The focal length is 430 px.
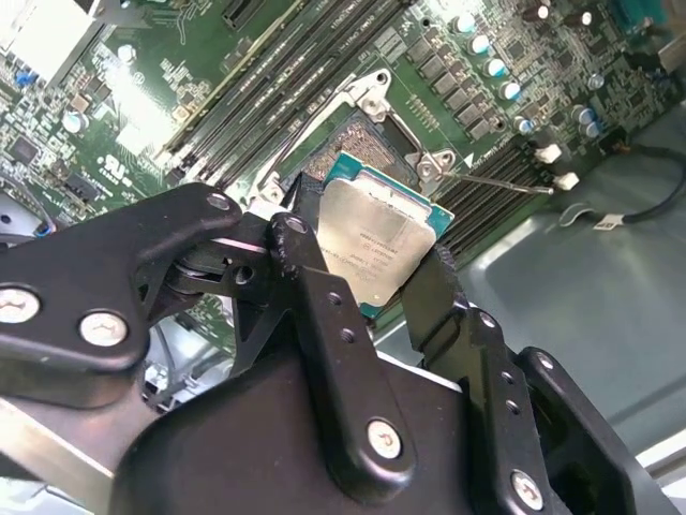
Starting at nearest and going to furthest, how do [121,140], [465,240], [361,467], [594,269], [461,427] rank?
1. [361,467]
2. [461,427]
3. [594,269]
4. [121,140]
5. [465,240]

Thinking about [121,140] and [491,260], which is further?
[491,260]

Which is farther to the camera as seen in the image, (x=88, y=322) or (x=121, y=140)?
(x=121, y=140)

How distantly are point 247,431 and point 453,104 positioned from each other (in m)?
0.20

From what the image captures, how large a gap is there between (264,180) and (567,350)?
16.9 centimetres

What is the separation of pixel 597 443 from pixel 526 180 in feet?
0.58

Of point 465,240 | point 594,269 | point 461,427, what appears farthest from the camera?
point 465,240

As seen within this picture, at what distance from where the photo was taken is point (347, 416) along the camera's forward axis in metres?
0.06

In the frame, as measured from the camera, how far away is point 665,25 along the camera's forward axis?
19.6 cm

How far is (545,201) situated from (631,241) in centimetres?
6.0

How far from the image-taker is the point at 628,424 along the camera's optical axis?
0.14 metres

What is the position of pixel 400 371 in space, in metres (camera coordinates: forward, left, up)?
(0.091, -0.013, -0.025)

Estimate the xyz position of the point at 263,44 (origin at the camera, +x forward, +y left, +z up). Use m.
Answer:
(0.204, 0.038, 0.101)

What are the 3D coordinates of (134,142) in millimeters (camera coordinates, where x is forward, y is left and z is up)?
(223, 109, 59)

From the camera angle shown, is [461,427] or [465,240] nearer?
[461,427]

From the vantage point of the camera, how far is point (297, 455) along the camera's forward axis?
63 mm

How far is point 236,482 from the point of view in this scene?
2.18 inches

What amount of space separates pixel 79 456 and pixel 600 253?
0.726ft

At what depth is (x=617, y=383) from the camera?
155mm

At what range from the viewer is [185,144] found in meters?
0.22

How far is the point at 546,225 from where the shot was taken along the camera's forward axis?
24.7cm

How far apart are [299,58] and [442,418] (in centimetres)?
18.3

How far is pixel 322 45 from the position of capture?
0.673 ft
